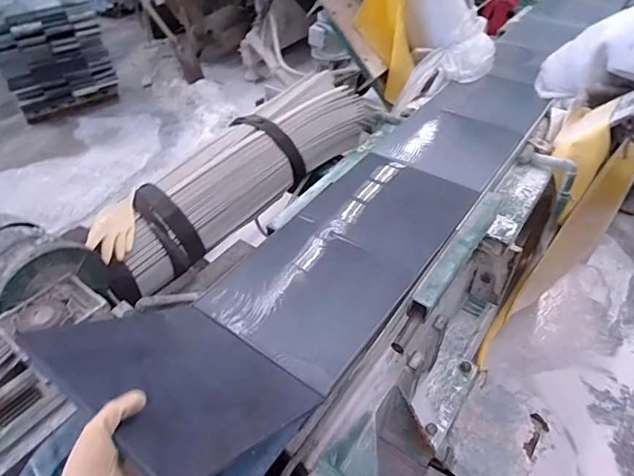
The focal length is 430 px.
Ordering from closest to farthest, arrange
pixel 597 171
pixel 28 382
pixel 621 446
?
pixel 28 382, pixel 597 171, pixel 621 446

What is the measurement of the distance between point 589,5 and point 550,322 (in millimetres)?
1270

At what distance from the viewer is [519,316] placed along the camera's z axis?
1577mm

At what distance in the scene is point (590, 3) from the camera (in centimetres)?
176.6

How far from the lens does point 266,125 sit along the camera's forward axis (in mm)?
1192

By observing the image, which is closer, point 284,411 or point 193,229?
point 284,411

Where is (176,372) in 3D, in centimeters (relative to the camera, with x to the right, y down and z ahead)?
(-18.6, 17.7, 57.1)

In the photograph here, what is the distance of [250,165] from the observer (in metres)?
1.12

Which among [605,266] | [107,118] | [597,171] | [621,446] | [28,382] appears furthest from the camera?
[107,118]

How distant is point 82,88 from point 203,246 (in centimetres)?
165.5

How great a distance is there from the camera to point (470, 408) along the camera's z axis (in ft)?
3.27

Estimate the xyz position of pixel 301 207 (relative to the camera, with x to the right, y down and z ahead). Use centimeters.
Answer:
(-3.5, -6.8, 97.2)

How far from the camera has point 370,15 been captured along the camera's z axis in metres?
1.35

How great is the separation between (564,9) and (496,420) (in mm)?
1589

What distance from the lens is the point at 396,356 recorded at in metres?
0.87

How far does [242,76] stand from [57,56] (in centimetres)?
95.6

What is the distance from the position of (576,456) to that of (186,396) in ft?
4.08

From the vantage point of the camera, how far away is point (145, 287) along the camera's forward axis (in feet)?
3.29

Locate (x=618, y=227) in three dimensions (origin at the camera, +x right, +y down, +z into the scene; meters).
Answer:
(1.290, -0.043, 1.853)

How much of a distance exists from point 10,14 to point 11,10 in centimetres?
2.2

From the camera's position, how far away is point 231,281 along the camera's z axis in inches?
32.30

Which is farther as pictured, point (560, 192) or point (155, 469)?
point (560, 192)

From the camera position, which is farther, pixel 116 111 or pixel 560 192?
pixel 116 111
